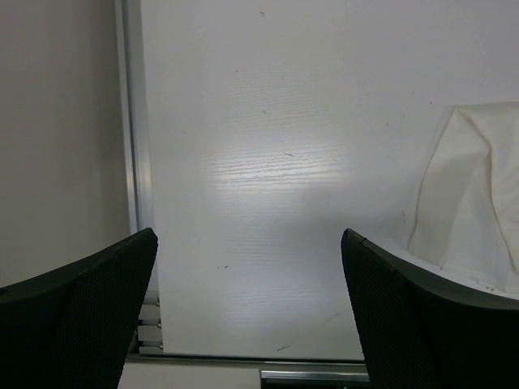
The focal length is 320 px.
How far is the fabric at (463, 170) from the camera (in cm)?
34.7
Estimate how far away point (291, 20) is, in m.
0.368
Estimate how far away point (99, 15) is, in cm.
41.5
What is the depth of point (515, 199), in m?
0.334
